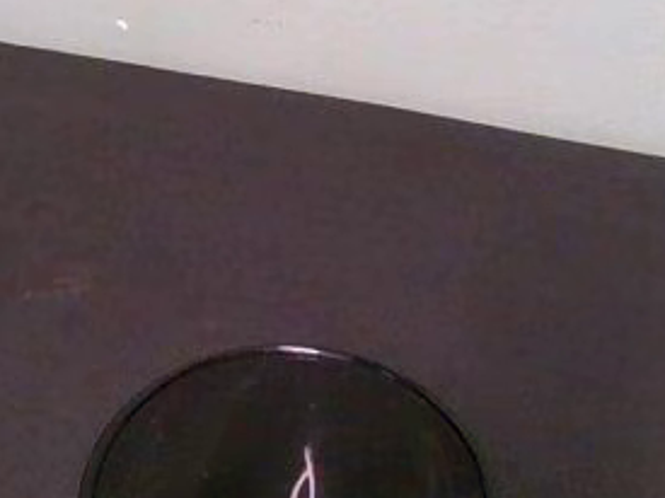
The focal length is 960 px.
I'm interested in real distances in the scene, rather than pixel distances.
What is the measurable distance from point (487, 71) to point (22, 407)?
0.665 ft

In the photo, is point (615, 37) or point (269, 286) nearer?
point (269, 286)

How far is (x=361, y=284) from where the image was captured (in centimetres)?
27.8

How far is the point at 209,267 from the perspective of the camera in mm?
284

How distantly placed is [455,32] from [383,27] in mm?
27

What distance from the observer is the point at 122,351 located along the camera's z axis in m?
0.26

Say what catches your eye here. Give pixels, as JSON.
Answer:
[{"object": "glass", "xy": [288, 494]}]

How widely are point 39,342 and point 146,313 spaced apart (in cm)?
3.0

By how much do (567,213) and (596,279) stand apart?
32mm

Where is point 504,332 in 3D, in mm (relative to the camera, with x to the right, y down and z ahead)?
(46, 22, 262)

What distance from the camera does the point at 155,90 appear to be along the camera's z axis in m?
0.37

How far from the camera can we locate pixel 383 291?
27.5 centimetres

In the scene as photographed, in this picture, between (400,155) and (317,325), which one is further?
(400,155)

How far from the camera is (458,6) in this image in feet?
1.11

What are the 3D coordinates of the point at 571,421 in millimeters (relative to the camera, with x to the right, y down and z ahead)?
(58, 42, 237)

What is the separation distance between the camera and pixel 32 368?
24.9 cm

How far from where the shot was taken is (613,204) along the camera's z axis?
1.016ft

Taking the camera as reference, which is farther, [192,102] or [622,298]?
[192,102]
